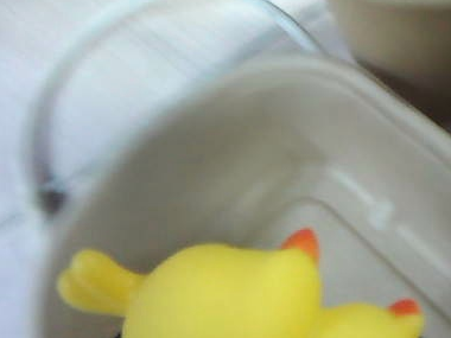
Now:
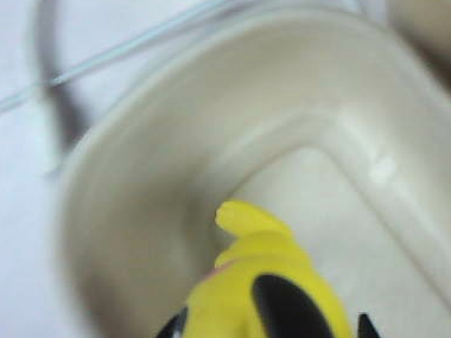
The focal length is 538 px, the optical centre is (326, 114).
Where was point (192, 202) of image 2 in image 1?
hidden
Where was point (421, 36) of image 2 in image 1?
[379, 63]
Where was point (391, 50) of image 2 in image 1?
[349, 78]
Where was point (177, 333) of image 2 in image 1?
on the gripper
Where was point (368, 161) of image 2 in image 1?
[365, 210]
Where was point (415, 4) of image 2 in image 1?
[358, 25]
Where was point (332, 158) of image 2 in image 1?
[329, 213]
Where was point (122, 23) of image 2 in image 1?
[113, 123]
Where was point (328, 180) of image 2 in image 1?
[327, 238]
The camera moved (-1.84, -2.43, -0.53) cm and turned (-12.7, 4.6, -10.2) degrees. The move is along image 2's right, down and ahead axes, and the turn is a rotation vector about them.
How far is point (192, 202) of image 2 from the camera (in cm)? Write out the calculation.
Same point in image 1: hidden, so can't triangulate
Depth by eye ≈ 18.5 cm
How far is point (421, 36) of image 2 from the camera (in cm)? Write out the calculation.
Same point in image 1: (379, 63)
Lens distortion: small
With the camera's turn undone = (379, 63) rotated by (12.7, -4.6, 10.2) degrees = (357, -54)
Parallax in y = -54 − 36 = -90 px
Pixels from centre = -54 − 114 = -168 px
Depth = (focal length × move down − pixels from centre × move ahead) ÷ parallax = (538 × (-2.43) − (-168) × (-0.53)) ÷ (-90) = (-1307.34 − 89.04) ÷ (-90) = -1396.38 ÷ (-90) = 15.5 cm
